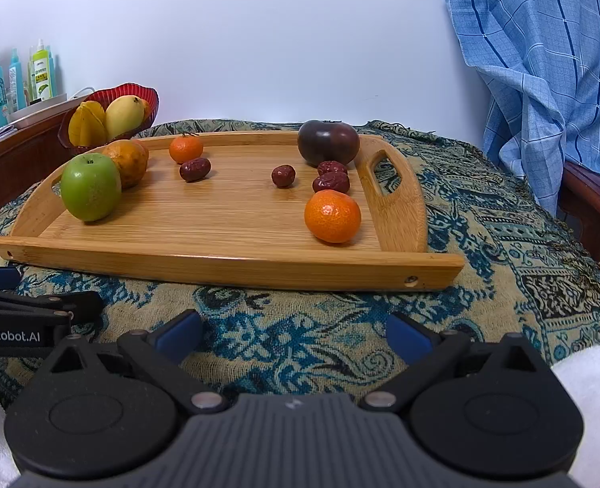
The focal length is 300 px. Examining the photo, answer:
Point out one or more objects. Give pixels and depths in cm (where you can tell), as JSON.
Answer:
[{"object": "orange fruit", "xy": [127, 162], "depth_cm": 24.4}, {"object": "dark purple tomato", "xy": [329, 142], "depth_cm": 28.1}, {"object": "blue checked cloth", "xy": [537, 76]}, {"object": "red bowl", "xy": [68, 128]}, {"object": "green apple", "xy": [91, 187], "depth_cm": 19.6}, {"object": "bamboo tray", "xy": [227, 227], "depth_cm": 21.4}]

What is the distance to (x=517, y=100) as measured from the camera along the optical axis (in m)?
0.50

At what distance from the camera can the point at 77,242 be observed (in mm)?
166

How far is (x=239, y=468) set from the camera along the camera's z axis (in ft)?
0.12

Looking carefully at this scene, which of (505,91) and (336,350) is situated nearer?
(336,350)

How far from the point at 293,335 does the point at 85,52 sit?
36.85 inches

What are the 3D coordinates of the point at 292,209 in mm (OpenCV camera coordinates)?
(-6, -27, 235)

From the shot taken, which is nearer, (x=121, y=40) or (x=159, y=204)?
(x=159, y=204)

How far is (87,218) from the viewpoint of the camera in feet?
0.68

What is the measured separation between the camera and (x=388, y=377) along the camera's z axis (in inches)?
5.27

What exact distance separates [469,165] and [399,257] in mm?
358

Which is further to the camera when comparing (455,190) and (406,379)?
(455,190)

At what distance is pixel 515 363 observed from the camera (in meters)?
0.07

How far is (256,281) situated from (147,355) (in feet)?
0.33

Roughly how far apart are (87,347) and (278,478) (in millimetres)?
66

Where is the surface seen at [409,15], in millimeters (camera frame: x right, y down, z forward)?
(255, -526, 501)

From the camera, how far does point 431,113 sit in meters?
0.63

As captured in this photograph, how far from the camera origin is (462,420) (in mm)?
46
